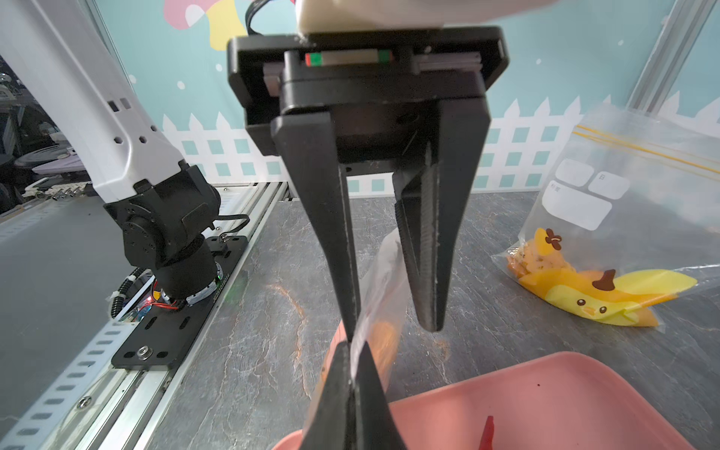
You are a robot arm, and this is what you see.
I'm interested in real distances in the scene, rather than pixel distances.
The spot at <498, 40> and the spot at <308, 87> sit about 3 in from each other.
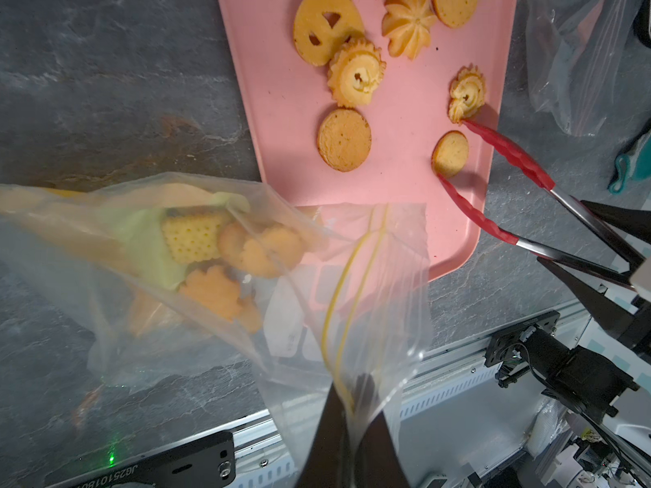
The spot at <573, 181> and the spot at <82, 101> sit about 20 in from each other.
